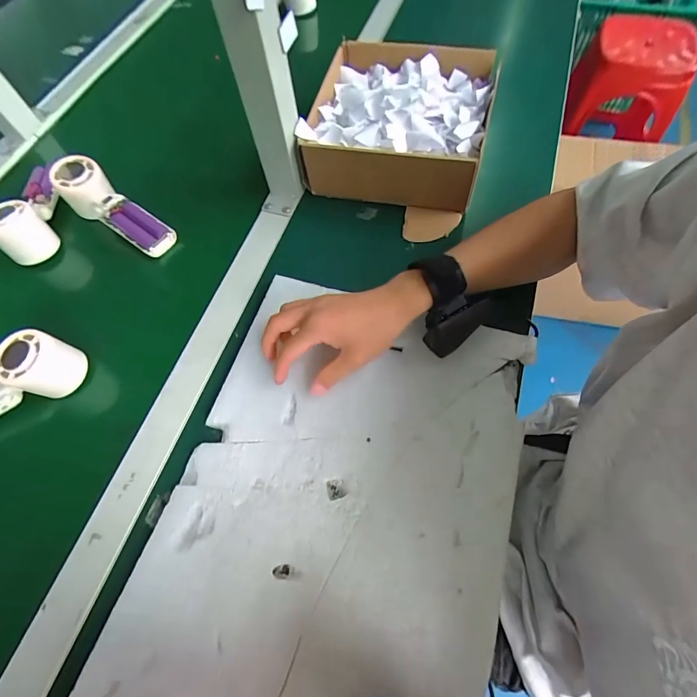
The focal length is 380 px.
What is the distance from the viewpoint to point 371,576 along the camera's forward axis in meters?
0.30

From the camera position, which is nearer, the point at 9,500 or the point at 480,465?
the point at 480,465

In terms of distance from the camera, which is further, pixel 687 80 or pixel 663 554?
pixel 687 80

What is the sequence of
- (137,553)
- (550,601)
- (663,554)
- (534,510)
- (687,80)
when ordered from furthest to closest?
(687,80), (534,510), (550,601), (137,553), (663,554)

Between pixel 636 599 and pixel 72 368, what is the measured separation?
0.50 metres

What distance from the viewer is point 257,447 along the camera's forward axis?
350 mm

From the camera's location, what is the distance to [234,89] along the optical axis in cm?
37.9

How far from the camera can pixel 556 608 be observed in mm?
367

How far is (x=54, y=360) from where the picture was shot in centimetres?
37.1

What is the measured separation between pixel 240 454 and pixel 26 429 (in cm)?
25.3

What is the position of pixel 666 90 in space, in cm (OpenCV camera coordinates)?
(88.1, -71.6, 106.4)

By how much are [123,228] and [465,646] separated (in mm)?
545

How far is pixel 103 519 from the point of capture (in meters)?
0.34

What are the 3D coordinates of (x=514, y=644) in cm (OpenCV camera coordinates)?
(16.5, 29.4, 38.1)

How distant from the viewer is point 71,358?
0.39 meters

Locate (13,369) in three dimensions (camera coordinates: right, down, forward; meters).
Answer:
(-0.310, 0.019, 0.355)

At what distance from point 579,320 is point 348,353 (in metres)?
1.12

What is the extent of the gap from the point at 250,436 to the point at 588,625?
1.029 ft

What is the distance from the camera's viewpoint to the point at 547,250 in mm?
380

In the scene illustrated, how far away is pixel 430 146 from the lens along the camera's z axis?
1.400 feet

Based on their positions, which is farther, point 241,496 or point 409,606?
point 241,496

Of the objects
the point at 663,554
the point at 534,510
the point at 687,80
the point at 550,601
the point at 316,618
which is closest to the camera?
the point at 663,554

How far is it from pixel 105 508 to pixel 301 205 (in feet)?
1.28
